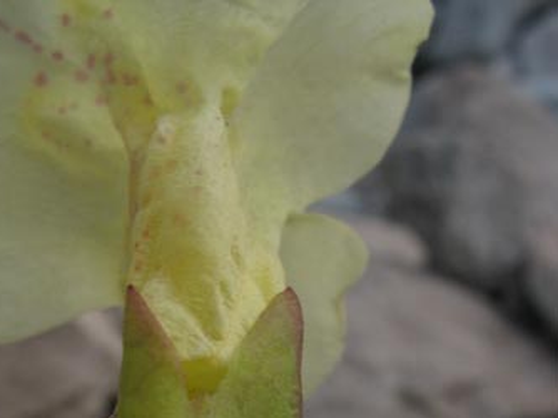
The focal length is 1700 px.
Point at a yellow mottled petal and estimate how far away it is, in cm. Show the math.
Pixel: (199, 244)
Opposite edges: (179, 114), (216, 382)
Size in pixels = √((216 - 179)² + (382 - 114)²) = 271 px
Actual size ≈ 1.4 cm
Distance from the camera = focal length × actual size / size in pixels = 1700 × 1.4 / 271 = 8.8 cm
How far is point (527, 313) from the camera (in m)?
0.574
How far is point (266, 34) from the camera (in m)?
0.094
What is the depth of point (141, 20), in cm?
9.2
